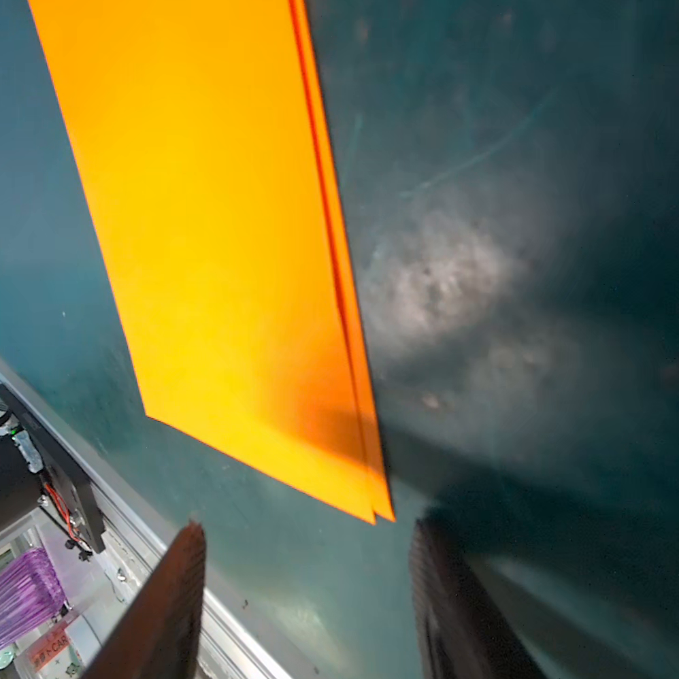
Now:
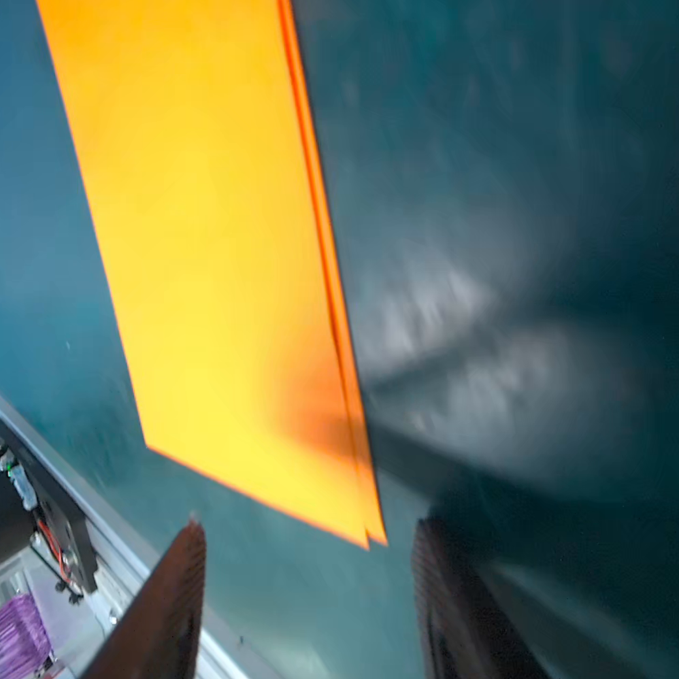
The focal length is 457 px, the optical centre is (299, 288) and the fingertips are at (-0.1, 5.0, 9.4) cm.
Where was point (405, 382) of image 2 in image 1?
[417, 360]
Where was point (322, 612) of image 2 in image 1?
[326, 576]
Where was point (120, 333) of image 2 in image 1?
[117, 304]
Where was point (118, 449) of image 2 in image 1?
[119, 416]
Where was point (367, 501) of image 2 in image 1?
[374, 481]
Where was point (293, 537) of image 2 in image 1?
[296, 506]
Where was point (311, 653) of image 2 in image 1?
[314, 614]
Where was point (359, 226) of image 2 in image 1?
[370, 185]
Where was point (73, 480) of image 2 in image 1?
[77, 445]
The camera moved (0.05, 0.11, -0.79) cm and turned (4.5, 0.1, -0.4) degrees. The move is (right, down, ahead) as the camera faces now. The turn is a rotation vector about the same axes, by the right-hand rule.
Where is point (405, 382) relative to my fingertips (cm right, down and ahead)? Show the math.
Match in image 1: (417, 360)
Lens distortion: small, but non-square pixels can throw off triangulation
Estimated depth: about 8.8 cm
Right of the camera = (x - centre x) * depth / focal length = (405 - 299) * 8.8 / 457 = 2.0 cm
Down from the camera = (y - centre y) * depth / focal length = (382 - 288) * 8.8 / 457 = 1.8 cm
From the fingertips = (right, down, depth) - fingertips = (2.0, 1.8, 8.8) - (-0.1, 5.0, 9.4) = (2.1, -3.2, -0.6) cm
If I closed now, would that point be between the fingertips? no
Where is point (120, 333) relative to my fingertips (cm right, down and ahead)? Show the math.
Match in image 1: (117, 304)
Lens distortion: small
Corrected for the turn = (117, 304) rotated by (-4.5, -0.1, 0.4) degrees = (115, 339)
Shift in y = 339 - 333 = 6 px, too small to triangulate
Estimated depth: about 17.7 cm
Right of the camera = (x - centre x) * depth / focal length = (120 - 299) * 17.7 / 457 = -6.9 cm
Down from the camera = (y - centre y) * depth / focal length = (333 - 288) * 17.7 / 457 = 1.7 cm
From the fingertips = (right, down, depth) - fingertips = (-6.9, 1.7, 17.7) - (-0.1, 5.0, 9.4) = (-6.8, -3.3, 8.3) cm
If I closed now, would that point be between the fingertips? no
